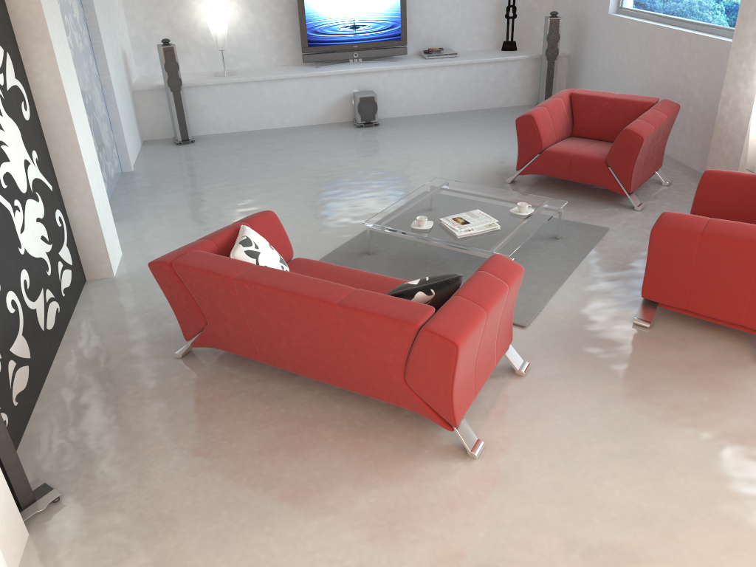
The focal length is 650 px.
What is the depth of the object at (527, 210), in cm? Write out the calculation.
Endpoints: (510, 211), (534, 209)
Physical size ≈ 18.4 cm
Apparent size = √((534 - 510)² + (211 - 209)²) = 24 px
Distance from the camera = focal length · physical size / apparent size = 650 · 18.4 / 24 = 498.3 cm
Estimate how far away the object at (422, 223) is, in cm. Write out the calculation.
Endpoints: (411, 223), (433, 223)
Physical size ≈ 15.8 cm
Apparent size = 433 - 411 = 22 px
Distance from the camera = focal length · physical size / apparent size = 650 · 15.8 / 22 = 466.8 cm
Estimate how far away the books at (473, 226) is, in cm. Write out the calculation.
Endpoints: (439, 219), (500, 227)
Physical size ≈ 44.2 cm
Apparent size = √((500 - 439)² + (227 - 219)²) = 62 px
Distance from the camera = focal length · physical size / apparent size = 650 · 44.2 / 62 = 463.4 cm
